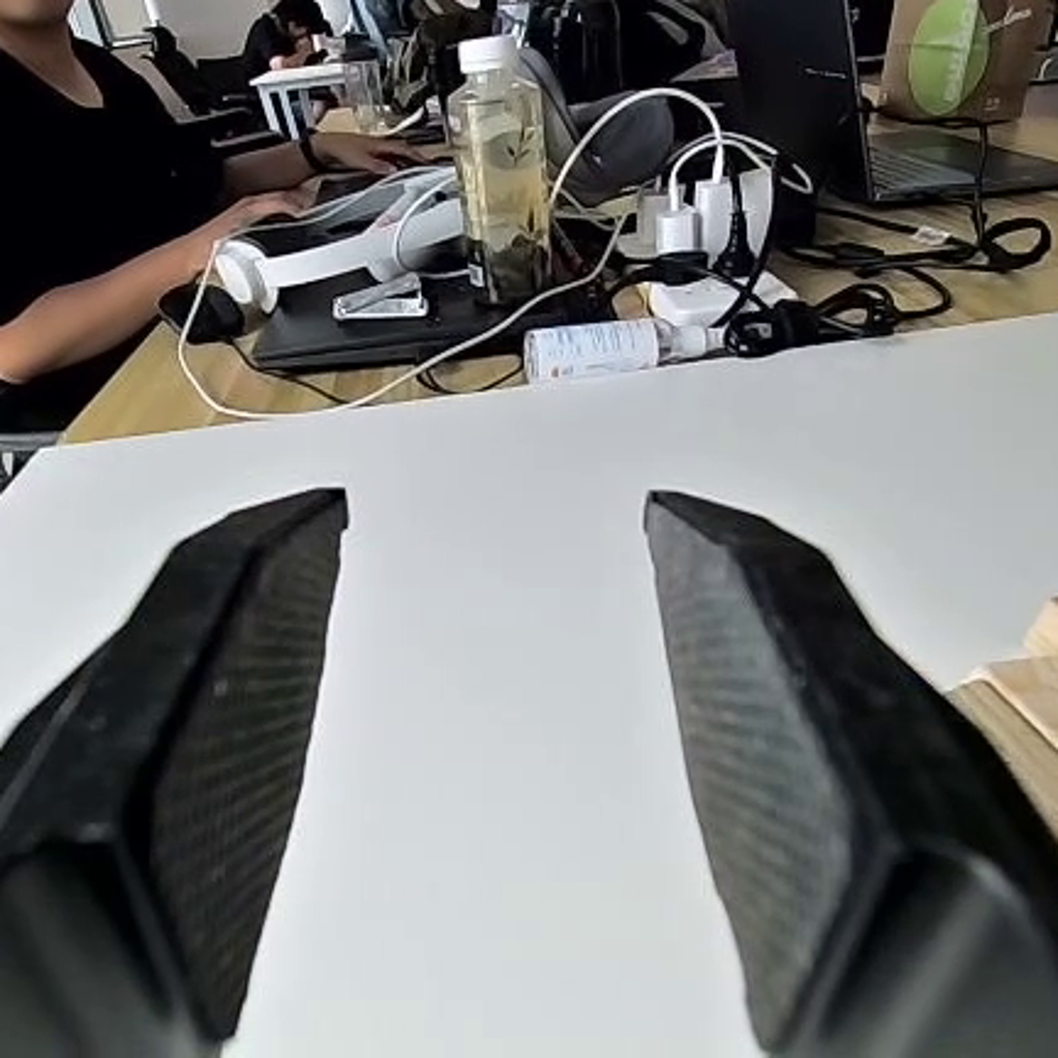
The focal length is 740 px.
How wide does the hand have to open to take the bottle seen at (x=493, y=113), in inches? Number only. 2.4
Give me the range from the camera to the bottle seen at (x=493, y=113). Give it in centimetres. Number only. 51.3
